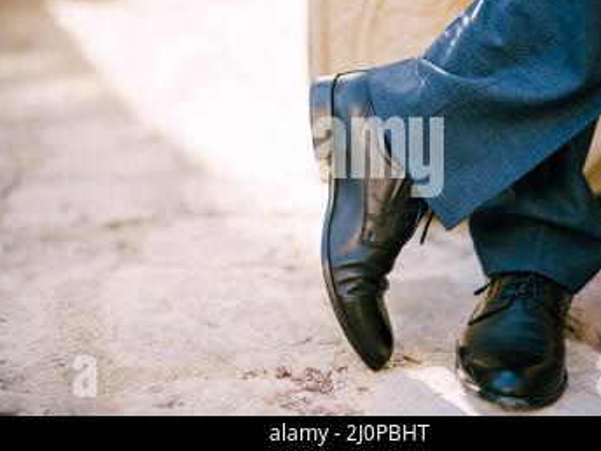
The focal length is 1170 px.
Q: distance camera the shoe sole at (327, 112)
Measure in inches. Answer in a sentence.
A: The shoe sole at (327, 112) is at a depth of 44.6 inches.
Q: Estimate the real-world distance between the black shoelace at (521, 289) and the shoe sole at (327, 112). Measure in inches. Answer in a sentence.
A: distance from the black shoelace at (521, 289) to the shoe sole at (327, 112) is roughly 10.0 inches
Q: Could you tell me how far apart the black leather shoe at (362, 222) and the shoe heel at (322, 116) really are? Measure in inches. Answer in a sentence.
A: The straight-line distance between the black leather shoe at (362, 222) and the shoe heel at (322, 116) is 4.4 inches.
Q: What's the range from the camera to the black leather shoe at (362, 222)? Measure in inches. Answer in a sentence.
A: The depth of the black leather shoe at (362, 222) is 44.0 inches.
Q: How far into the scene is the shoe heel at (322, 116), counting from the camera? Measure in inches. Answer in a sentence.
A: The shoe heel at (322, 116) is at a depth of 44.7 inches.
Q: From the viewpoint of this shot, is the spot at (32, 240) under 30 inches away?
A: no
Q: I want to know how far the black shoelace at (521, 289) is from the camera. Measure in inches. Answer in a sentence.
A: Measured from the camera, the black shoelace at (521, 289) is 44.5 inches away.
